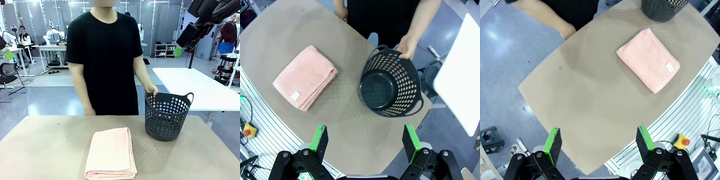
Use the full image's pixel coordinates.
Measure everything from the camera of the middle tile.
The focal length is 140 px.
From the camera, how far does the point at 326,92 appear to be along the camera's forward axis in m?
0.628

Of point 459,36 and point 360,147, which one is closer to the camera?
point 360,147

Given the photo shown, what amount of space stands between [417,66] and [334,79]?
1505mm

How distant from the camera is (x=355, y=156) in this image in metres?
0.611

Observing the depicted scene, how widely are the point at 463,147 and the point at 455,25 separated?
2422 mm

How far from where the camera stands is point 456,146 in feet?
5.690

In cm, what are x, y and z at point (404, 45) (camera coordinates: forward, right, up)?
(50.8, 17.7, 19.2)

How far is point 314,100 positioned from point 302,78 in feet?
0.367

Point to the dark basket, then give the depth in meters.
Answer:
(390,88), 0.672 meters

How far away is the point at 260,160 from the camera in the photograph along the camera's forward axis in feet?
2.085

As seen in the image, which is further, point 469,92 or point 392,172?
point 392,172

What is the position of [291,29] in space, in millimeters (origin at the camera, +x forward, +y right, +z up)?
(636, -386, 352)

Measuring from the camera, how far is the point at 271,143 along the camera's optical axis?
0.670m

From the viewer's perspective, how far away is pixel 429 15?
45.6cm

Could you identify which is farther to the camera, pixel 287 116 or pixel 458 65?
pixel 458 65

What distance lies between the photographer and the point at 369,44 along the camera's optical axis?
699 mm

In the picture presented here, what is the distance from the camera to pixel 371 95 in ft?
2.160

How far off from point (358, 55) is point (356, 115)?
298 mm
